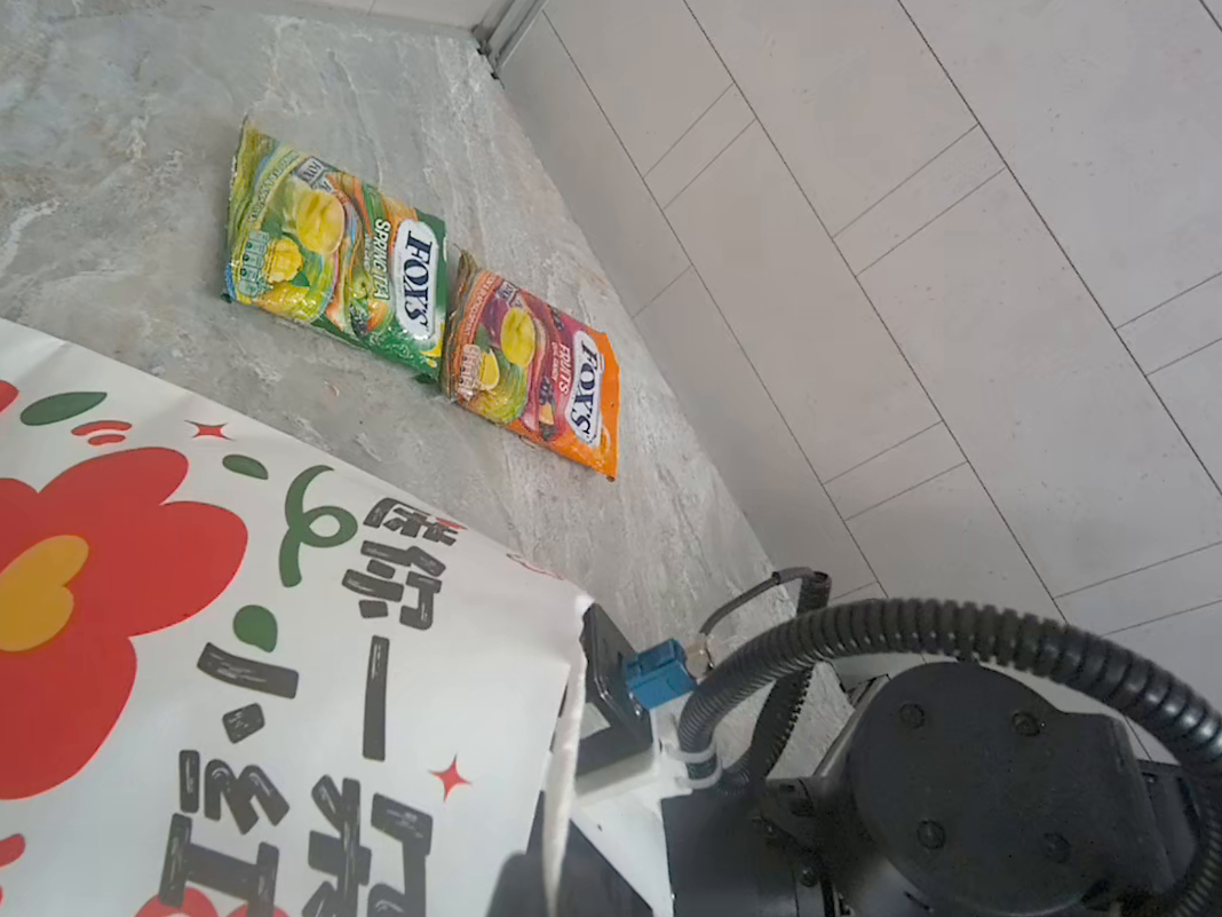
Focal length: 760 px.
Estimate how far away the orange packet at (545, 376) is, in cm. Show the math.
True size ~ 16.5 cm
Endpoints: (449, 319), (618, 420)
Size in pixels = sqrt((618 - 449)**2 + (420 - 319)**2) = 197 px
Depth = focal length * true size / size in pixels = 760 * 16.5 / 197 = 63.7 cm
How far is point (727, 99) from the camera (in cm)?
70.2
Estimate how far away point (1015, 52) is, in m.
0.563
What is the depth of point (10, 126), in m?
0.438
